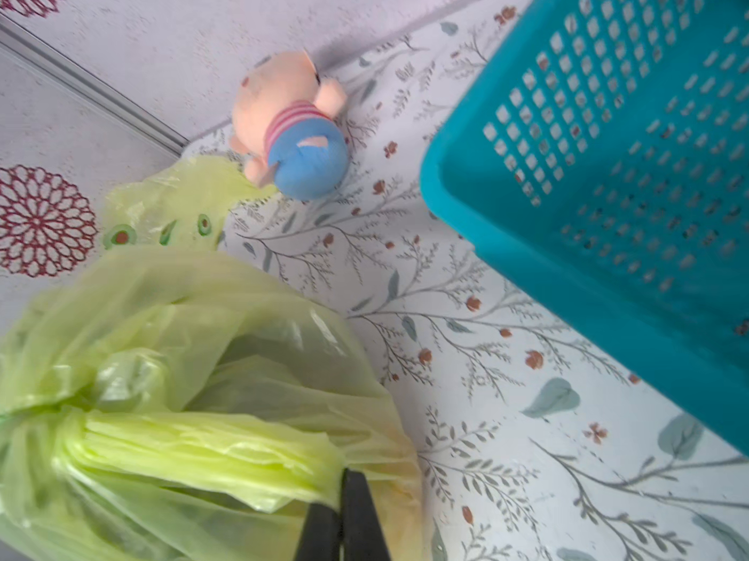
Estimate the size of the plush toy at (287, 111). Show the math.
Physical size ≈ 14.9 cm
Edge pixels: (286, 52), (290, 196)
Apparent size = √((290 − 286)² + (196 − 52)²) = 144 px
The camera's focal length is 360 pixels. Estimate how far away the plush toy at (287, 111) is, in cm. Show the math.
Distance from the camera = focal length × physical size / apparent size = 360 × 14.9 / 144 = 37.2 cm
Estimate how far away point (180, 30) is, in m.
0.52
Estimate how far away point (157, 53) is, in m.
0.56
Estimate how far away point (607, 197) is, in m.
0.24
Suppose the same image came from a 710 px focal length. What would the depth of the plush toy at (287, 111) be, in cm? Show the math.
Distance from the camera = focal length × physical size / apparent size = 710 × 14.9 / 144 = 73.5 cm
